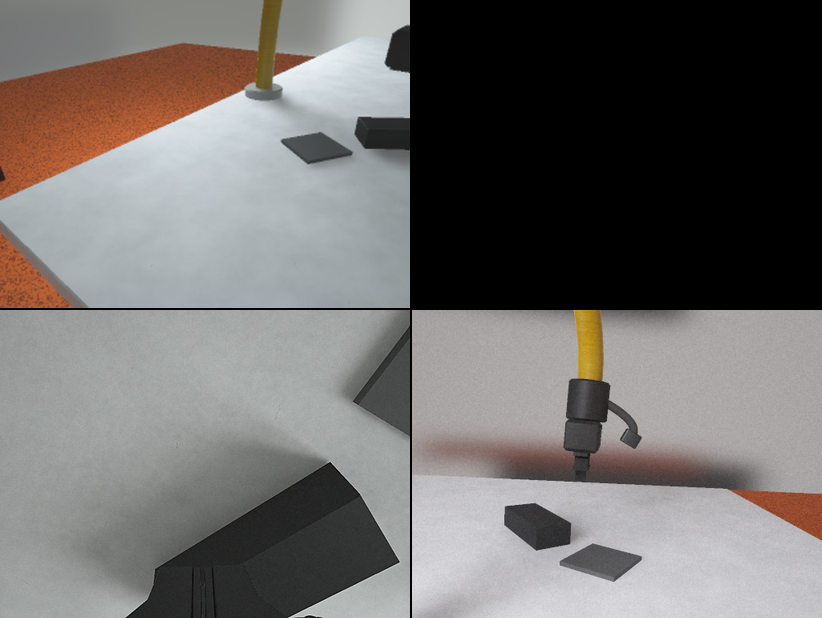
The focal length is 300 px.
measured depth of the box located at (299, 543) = 15.0 cm
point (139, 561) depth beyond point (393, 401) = 4.6 cm
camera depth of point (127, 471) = 16.4 cm
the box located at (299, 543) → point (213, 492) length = 5.3 cm
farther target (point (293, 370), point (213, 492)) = Point (213, 492)
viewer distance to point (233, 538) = 17.1 cm
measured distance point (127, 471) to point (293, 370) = 9.9 cm
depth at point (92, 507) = 17.3 cm
